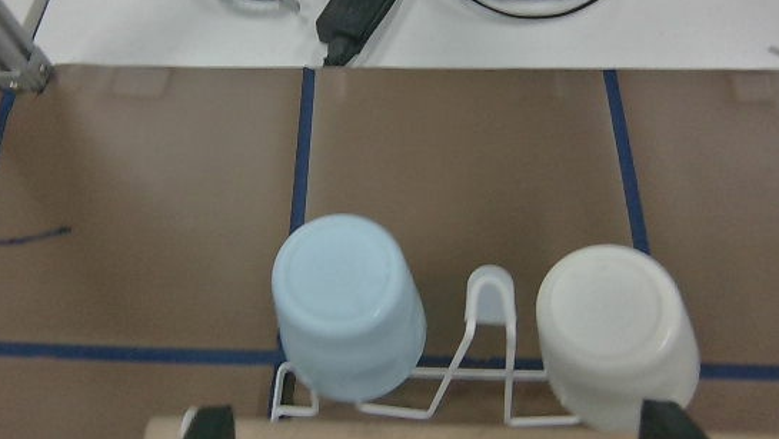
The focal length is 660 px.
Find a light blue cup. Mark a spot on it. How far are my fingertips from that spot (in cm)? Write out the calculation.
Where the fingertips would meet: at (433, 418), depth ≈ 16.0 cm
Light blue cup: at (350, 318), depth ≈ 29.1 cm
Ahead = object depth − fingertip depth = 29.1 − 16.0 = 13.1 cm
Right of the fingertips ≈ -2.7 cm
Down from the fingertips ≈ 0.3 cm
Straight-line distance = √(ahead² + right² + down²) = √(13.1² + (-2.7)² + 0.3²) = 13.4 cm
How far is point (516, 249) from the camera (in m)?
0.45
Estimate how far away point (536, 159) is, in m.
0.48
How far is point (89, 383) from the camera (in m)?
0.42
